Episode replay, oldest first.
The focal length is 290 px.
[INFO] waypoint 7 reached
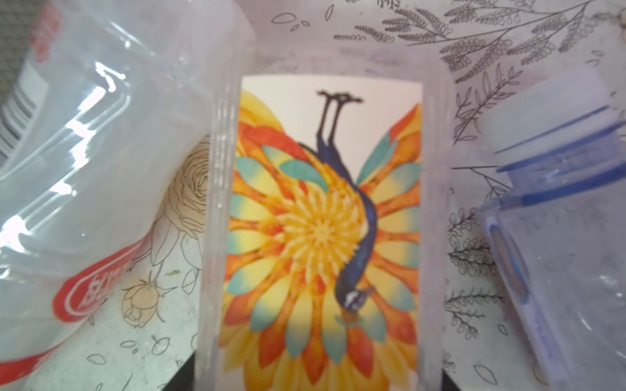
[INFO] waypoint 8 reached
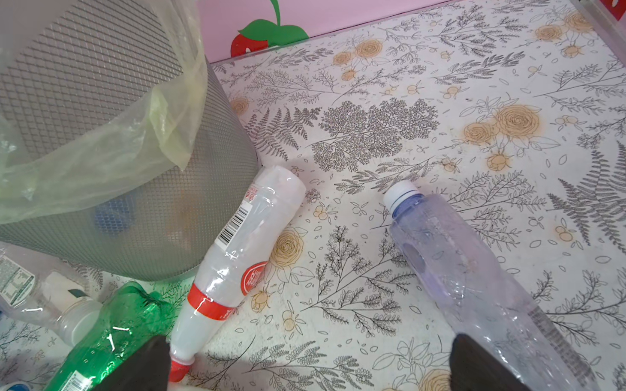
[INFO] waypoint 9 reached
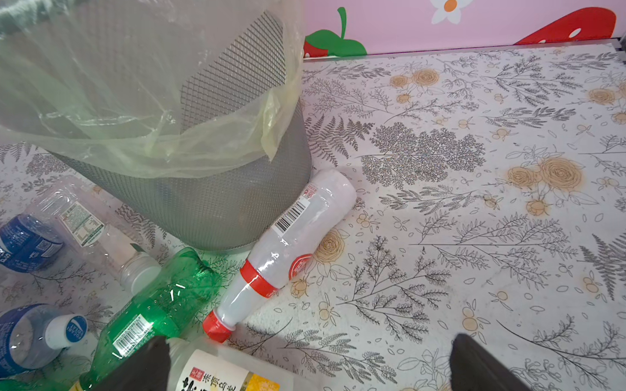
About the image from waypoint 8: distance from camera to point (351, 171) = 33.6 cm.
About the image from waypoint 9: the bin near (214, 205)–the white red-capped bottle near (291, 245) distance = 8.5 cm.
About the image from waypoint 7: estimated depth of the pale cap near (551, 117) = 8.5 cm.
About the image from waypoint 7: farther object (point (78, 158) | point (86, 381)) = Point (86, 381).
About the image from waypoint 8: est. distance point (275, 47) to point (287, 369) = 48.2 cm.
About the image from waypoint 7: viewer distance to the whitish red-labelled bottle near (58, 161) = 7.8 cm.
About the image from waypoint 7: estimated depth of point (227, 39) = 8.7 cm.
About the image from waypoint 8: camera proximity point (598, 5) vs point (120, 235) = Point (120, 235).
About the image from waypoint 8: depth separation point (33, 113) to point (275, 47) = 39.5 cm.
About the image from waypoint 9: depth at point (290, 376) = 24.5 cm.
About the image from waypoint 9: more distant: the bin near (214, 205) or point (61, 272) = Point (61, 272).
